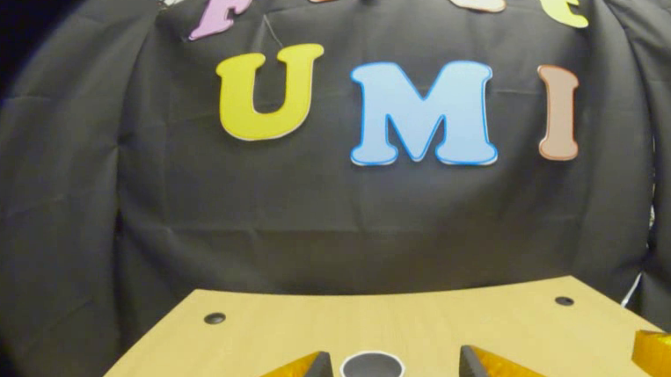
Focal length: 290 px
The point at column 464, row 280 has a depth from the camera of 544 mm.
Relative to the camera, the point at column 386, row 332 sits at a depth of 408 mm.
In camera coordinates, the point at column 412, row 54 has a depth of 520 mm.
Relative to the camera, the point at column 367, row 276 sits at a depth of 578 mm.
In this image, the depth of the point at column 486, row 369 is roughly 79 mm.
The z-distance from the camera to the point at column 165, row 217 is 644 mm.
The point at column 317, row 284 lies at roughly 595 mm from the camera.
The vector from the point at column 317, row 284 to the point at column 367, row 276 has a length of 116 mm.
